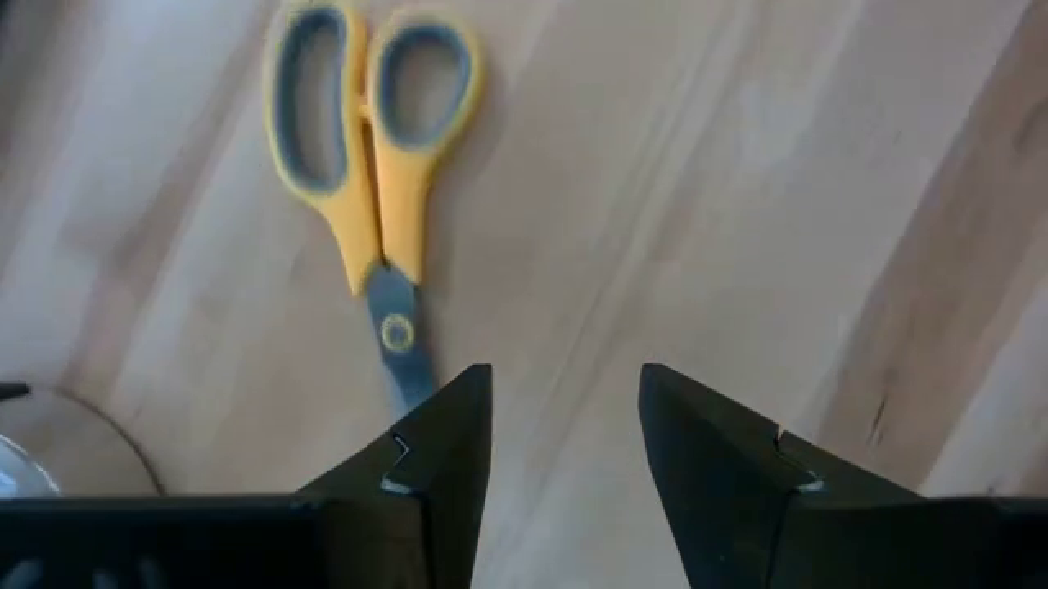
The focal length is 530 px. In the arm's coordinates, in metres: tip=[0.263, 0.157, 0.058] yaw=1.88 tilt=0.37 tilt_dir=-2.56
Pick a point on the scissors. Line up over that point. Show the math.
Scissors: pixel (375, 148)
Where the gripper would land: (580, 354)
Gap right in the image ≈ -0.070 m
Gap up in the image ≈ 0.073 m
Image right, in the arm's axes = (cos(yaw), sin(yaw)) = (cos(1.88), sin(1.88)) = (-0.304, 0.953)
Image up, in the arm's axes = (-sin(yaw), cos(yaw)) = (-0.953, -0.304)
Move = gap right × image right + gap up × image up = -0.070 × (-0.304, 0.953) + 0.073 × (-0.953, -0.304) = (-0.048, -0.089) m
Goal = tip + move = (0.263, 0.157) + (-0.048, -0.089) = (0.215, 0.068) m
Distance to move = √((-0.048)² + (-0.089)²) = 0.101 m
Lined up before moving (within 0.02 m)? 0.101 ≥ 0.02, so no
